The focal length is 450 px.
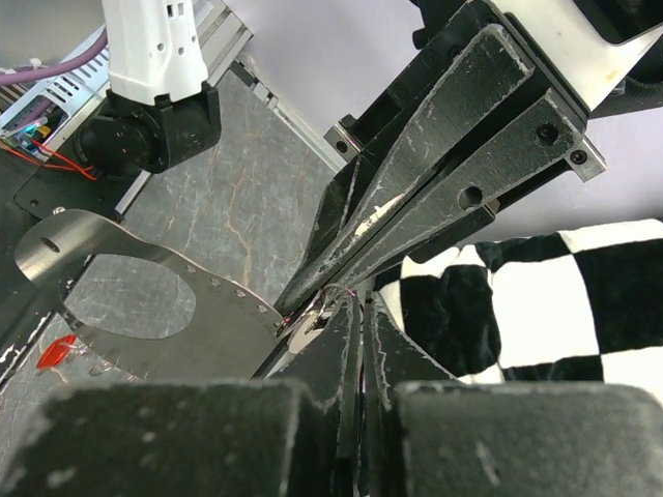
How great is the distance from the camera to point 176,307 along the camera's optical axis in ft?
1.629

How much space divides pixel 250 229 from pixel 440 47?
1.492 feet

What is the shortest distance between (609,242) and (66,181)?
693 mm

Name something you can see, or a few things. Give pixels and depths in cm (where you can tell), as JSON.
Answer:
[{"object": "red key", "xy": [55, 353], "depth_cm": 40.4}, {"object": "keyring", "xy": [153, 312]}, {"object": "small silvery key", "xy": [310, 327]}]

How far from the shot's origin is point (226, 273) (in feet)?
1.800

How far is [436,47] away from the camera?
0.162 metres

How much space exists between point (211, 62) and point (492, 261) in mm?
488

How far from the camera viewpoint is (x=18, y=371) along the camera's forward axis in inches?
15.31

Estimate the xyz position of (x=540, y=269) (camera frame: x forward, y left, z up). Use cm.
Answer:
(63.4, -30.7, -3.1)

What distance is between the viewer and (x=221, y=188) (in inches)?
22.60

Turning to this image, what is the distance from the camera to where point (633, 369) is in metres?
0.558

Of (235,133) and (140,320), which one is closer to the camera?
(140,320)

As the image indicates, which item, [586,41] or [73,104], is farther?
[73,104]

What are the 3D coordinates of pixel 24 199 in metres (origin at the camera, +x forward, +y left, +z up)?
(0.414, 0.269, 0.043)

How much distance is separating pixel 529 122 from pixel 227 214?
1.539 feet

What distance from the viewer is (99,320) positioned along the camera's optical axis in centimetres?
44.1

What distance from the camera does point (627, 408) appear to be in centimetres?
3.0

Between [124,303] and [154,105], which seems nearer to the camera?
[154,105]
